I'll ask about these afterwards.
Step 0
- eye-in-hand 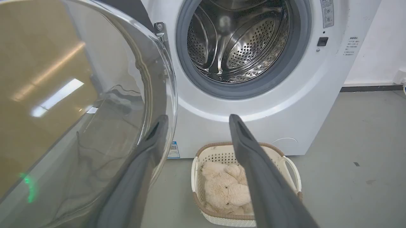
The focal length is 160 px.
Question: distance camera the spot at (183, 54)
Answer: 412 millimeters

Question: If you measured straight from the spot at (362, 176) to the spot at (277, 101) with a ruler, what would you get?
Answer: 494 millimeters

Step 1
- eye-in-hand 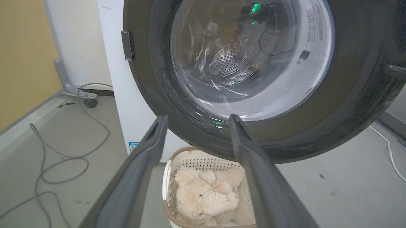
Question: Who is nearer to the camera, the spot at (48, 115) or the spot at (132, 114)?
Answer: the spot at (132, 114)

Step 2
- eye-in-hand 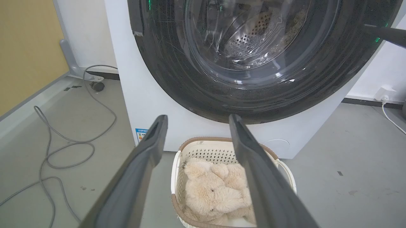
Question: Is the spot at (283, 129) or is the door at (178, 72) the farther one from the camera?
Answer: the spot at (283, 129)

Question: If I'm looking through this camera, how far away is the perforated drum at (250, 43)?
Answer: 384 millimeters

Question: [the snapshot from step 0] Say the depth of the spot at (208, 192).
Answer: 453 millimeters

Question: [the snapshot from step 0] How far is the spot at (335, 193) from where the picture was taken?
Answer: 539 millimeters

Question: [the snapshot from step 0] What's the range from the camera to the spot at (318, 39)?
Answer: 380 millimeters

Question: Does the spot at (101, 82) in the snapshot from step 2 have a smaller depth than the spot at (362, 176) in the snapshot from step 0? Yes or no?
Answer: no

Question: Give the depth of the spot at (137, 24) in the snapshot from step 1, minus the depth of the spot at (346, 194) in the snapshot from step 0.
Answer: -222 millimeters

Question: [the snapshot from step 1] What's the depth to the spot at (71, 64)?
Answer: 882 millimeters

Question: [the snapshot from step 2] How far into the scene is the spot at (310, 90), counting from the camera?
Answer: 371 millimeters

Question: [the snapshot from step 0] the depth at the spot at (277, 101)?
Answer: 494 millimeters

